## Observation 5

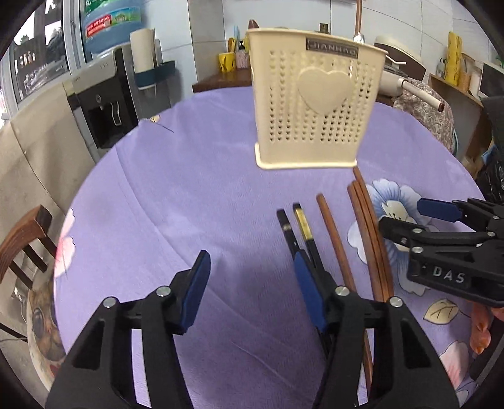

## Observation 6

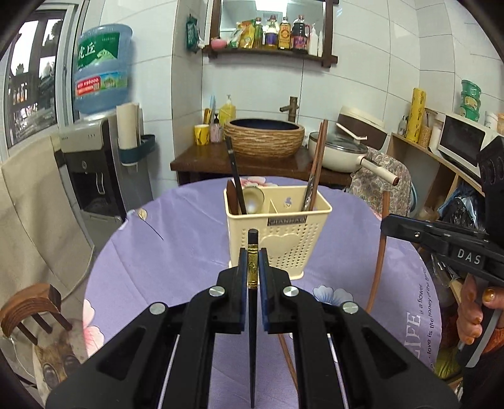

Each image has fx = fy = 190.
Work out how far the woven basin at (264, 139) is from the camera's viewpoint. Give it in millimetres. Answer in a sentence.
I'd say 724 millimeters.
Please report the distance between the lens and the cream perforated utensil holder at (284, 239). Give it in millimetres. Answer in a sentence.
The cream perforated utensil holder at (284, 239) sits about 258 millimeters away.
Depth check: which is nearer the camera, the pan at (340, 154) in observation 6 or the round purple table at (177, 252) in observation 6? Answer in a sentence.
The round purple table is closest.
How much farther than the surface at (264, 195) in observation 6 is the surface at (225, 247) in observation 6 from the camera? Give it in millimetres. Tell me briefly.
About 92 millimeters.
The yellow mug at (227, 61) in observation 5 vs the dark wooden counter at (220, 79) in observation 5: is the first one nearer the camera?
no
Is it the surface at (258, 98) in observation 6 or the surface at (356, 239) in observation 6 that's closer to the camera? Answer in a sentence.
The surface at (356, 239) in observation 6 is in front.
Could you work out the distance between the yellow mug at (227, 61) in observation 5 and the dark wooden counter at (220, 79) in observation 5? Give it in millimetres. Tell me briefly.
~222 millimeters
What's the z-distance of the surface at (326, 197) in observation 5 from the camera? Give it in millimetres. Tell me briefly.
188 millimeters or so.
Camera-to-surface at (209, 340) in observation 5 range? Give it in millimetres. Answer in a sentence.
The depth is 104 millimeters.
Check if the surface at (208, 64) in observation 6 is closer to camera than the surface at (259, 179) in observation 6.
no
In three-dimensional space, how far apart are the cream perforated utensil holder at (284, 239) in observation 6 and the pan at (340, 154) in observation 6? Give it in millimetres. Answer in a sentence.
That's roughly 586 millimeters.
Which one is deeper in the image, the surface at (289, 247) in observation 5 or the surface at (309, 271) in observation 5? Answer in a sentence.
The surface at (289, 247) in observation 5 lies farther out.
